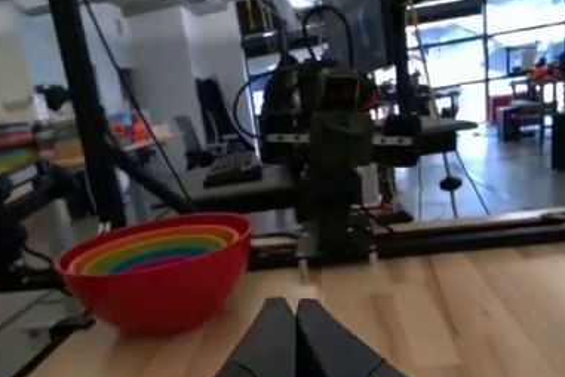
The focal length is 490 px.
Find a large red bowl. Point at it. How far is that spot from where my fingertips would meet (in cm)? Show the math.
Where the fingertips would meet: at (288, 317), depth: about 10.9 cm
Large red bowl: at (160, 297), depth: about 53.4 cm
Forward = object depth - fingertip depth = 53.4 - 10.9 = 42.5 cm
Right of the fingertips: about -9.9 cm
Down from the fingertips: about 5.0 cm
Straight-line distance = sqrt(forward^2 + right^2 + down^2) = sqrt(42.5^2 + (-9.9)^2 + 5.0^2) = 43.9 cm
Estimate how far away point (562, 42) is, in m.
4.56
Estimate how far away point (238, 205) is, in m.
1.12
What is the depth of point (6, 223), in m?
0.88
